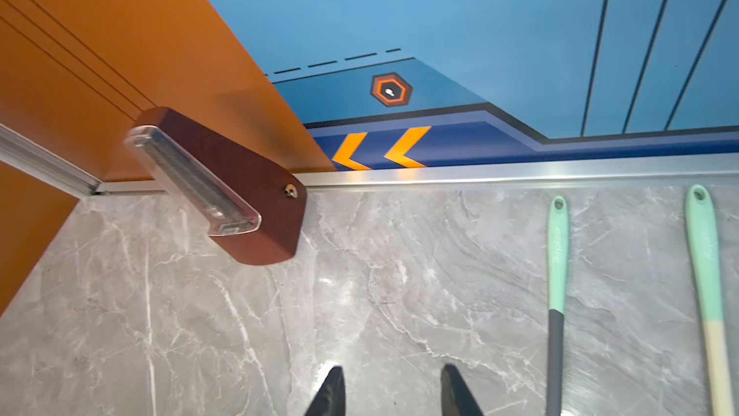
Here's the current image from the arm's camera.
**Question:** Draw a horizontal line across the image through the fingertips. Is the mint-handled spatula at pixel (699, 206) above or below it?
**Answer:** above

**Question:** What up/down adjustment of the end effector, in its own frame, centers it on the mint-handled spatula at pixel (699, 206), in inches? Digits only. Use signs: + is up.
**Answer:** -1.9

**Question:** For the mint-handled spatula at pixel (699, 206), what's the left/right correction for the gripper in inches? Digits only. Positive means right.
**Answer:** 10.4

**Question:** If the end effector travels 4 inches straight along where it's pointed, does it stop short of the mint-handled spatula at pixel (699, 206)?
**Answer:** yes

